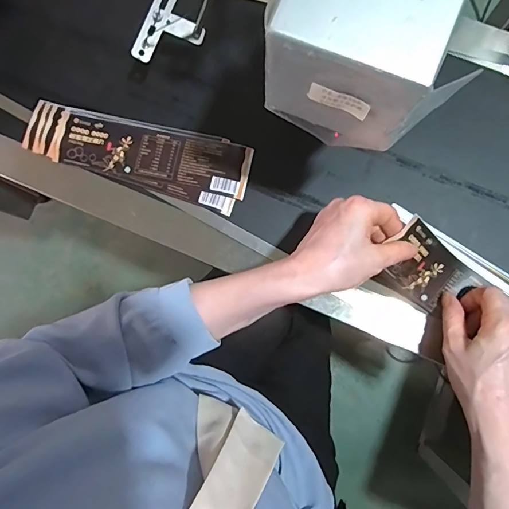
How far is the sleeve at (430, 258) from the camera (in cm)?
43.3
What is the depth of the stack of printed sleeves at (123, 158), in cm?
49.2
